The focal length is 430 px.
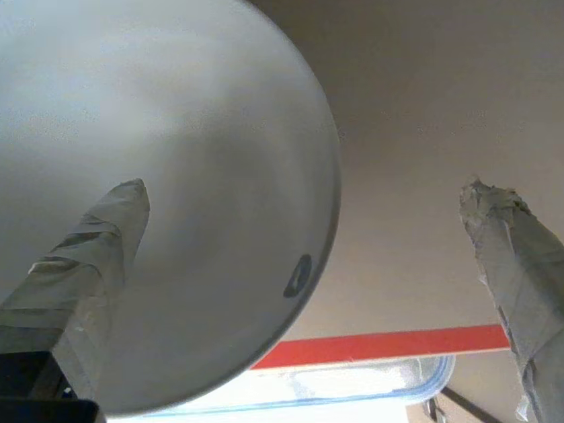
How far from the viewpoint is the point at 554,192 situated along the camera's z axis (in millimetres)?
180

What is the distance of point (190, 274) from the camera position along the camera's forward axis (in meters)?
0.15

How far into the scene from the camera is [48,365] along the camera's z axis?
69 millimetres

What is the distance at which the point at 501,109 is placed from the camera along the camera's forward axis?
7.26 inches

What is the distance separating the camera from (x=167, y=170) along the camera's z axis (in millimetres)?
160

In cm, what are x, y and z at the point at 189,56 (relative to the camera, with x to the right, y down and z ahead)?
(-3.1, -5.1, 14.3)

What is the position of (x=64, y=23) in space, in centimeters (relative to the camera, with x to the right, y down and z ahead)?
(-6.6, -5.7, 13.0)

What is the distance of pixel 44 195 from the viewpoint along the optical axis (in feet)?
0.47

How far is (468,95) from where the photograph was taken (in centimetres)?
18.5

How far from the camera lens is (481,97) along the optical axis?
0.18m

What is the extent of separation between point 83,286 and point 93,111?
8.7cm

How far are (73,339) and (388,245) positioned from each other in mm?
126

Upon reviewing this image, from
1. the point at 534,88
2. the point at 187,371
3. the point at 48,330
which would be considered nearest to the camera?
the point at 48,330

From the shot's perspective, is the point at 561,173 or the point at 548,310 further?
the point at 561,173

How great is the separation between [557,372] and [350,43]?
149 millimetres

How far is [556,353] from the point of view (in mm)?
78

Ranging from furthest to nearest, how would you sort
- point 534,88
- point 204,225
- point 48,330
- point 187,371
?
point 534,88 → point 204,225 → point 187,371 → point 48,330

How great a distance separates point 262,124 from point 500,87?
0.11 meters

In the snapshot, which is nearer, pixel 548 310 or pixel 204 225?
pixel 548 310

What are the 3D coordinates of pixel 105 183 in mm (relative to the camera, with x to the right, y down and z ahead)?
(-65, -10, 158)

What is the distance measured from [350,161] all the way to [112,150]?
92mm

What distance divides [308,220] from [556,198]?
0.12 metres
